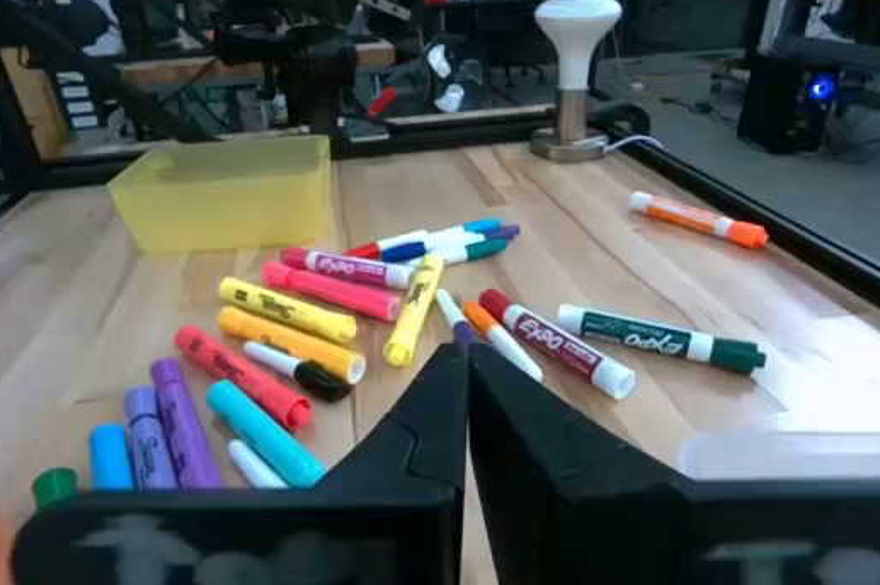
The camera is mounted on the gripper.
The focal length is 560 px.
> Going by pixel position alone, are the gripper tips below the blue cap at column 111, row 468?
No.
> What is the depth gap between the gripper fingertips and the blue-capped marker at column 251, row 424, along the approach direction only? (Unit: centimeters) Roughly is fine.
The blue-capped marker at column 251, row 424 is 15 centimeters ahead.
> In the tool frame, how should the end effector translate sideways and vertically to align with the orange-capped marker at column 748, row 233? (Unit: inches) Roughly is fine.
Move 10 inches right and 3 inches down.
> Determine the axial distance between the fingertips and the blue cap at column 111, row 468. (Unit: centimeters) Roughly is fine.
About 12 centimeters along the axis.
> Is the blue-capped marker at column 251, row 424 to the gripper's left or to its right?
Hmm, left.
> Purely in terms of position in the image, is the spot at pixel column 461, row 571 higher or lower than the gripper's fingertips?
The spot at pixel column 461, row 571 is lower in the image.
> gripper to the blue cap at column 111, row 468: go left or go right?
From what I can see, left.
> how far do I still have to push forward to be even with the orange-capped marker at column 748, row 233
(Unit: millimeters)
338 millimeters from the fingertips.
